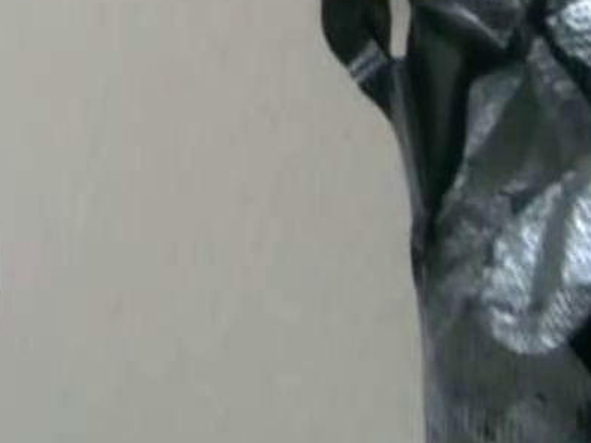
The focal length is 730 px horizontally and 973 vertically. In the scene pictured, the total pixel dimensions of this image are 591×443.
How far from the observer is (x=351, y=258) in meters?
0.191

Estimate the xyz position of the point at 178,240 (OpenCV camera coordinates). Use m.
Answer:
(-0.039, 0.005, 0.236)

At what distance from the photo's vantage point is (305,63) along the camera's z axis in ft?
0.592

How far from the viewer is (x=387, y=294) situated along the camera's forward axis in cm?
18.7

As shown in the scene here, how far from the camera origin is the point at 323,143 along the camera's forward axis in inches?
7.29

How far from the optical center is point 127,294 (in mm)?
265

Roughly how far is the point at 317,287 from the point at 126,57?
0.081 m

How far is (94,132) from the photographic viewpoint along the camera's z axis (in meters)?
0.247

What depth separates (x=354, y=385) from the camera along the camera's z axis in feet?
0.675

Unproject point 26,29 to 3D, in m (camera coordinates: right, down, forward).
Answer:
(-0.099, -0.053, 0.256)

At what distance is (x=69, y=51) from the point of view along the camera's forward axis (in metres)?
0.242

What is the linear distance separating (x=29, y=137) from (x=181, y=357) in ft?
0.296

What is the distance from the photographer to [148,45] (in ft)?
0.704

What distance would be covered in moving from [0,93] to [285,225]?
146 millimetres

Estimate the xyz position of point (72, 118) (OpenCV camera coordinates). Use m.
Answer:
(-0.080, -0.027, 0.252)
